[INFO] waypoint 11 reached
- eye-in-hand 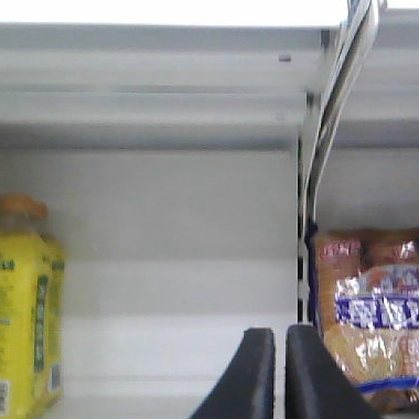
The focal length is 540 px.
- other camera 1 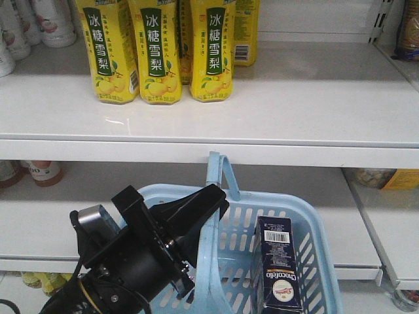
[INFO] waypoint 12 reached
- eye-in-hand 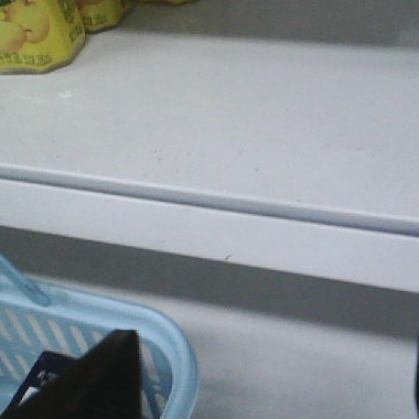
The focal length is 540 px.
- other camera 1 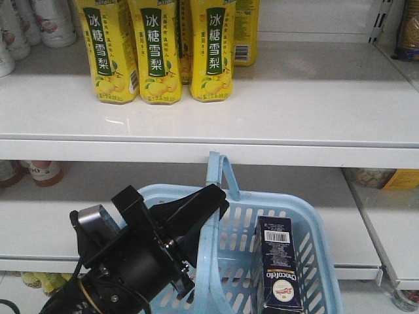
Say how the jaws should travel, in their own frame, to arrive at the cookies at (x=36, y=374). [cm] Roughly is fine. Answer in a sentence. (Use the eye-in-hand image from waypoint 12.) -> Measured from the fingertips in the gripper frame, the cookies at (x=36, y=374) lie 15 cm to the left, 14 cm down and 19 cm forward.
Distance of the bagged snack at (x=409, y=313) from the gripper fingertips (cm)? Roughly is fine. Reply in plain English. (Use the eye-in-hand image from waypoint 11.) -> Straight-line range from the fingertips to the bagged snack at (x=409, y=313): 44 cm.
